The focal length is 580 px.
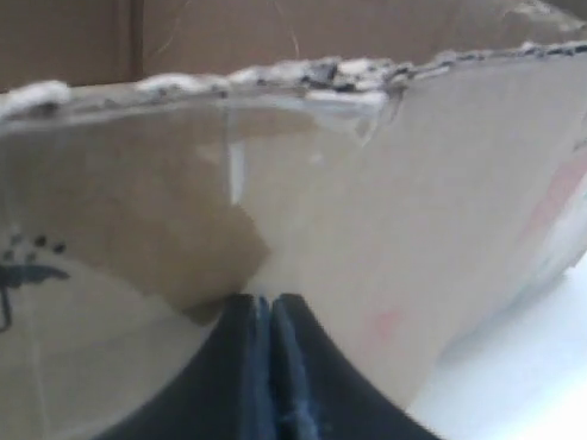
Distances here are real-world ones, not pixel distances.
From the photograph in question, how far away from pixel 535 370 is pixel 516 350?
0.52 inches

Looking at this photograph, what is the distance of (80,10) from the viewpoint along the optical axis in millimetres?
339

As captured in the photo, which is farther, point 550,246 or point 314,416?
point 550,246

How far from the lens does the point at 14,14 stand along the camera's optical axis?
319 mm

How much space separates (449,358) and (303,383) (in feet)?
0.772

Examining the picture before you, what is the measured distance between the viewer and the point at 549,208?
24.6cm

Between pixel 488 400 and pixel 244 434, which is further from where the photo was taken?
pixel 488 400

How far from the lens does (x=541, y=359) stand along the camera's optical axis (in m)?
0.311

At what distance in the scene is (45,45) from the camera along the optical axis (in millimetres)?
342

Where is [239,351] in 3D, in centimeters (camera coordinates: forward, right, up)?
(9.1, -0.8, -2.0)

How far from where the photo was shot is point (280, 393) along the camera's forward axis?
96 millimetres

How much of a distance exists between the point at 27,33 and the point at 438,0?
0.766ft

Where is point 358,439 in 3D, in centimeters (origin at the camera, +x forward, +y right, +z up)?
(6.8, 0.7, -2.5)

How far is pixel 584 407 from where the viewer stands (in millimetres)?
293

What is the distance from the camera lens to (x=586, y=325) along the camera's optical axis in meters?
0.335

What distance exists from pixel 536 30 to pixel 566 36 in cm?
1.1

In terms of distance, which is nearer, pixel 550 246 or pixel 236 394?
pixel 236 394

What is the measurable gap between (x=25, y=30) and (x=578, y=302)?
35.2 cm

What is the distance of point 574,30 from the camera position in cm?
18.8

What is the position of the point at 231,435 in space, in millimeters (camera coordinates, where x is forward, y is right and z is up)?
(66, -7, -24)

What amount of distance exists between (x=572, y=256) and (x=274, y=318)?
0.286 meters
